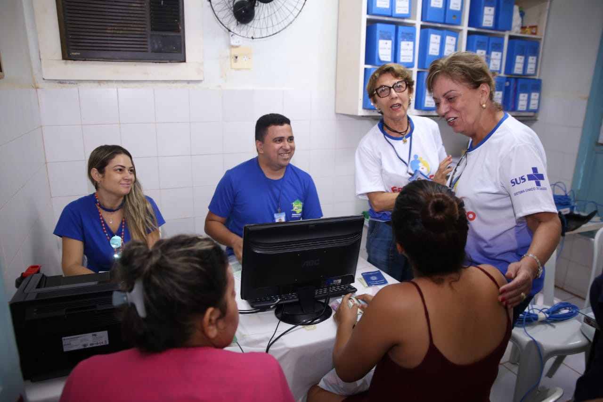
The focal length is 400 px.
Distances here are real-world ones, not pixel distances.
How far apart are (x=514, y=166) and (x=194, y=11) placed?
2.16 metres

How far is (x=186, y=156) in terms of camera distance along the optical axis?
9.23ft

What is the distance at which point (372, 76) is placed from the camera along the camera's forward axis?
226 cm

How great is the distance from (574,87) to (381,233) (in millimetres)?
2403

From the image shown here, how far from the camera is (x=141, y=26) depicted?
2500 millimetres

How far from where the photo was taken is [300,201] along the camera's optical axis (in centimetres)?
237

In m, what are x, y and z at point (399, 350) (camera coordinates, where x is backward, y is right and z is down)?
(-1.13, 0.28, 0.42)

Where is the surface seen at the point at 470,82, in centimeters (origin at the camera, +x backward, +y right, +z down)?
(-158, 67, -47)

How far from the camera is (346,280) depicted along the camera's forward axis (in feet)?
5.41

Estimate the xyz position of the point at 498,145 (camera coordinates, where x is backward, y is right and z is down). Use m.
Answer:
(-1.55, 0.76, -0.21)

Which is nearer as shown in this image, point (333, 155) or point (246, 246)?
point (246, 246)

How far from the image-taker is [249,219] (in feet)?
7.40

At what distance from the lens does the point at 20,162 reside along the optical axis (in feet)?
6.10

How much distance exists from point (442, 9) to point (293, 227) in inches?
90.4

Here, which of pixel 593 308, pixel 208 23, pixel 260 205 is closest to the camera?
pixel 593 308

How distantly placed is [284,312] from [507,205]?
0.96 m

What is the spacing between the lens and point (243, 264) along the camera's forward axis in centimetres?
143

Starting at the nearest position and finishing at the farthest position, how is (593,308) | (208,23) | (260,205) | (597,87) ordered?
(593,308) < (260,205) < (208,23) < (597,87)

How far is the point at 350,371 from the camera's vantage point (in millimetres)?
1245

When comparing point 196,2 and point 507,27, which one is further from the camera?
point 507,27

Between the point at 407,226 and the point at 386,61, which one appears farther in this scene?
the point at 386,61

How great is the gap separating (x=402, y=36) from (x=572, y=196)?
2.09 metres

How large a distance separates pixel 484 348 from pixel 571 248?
9.79 feet
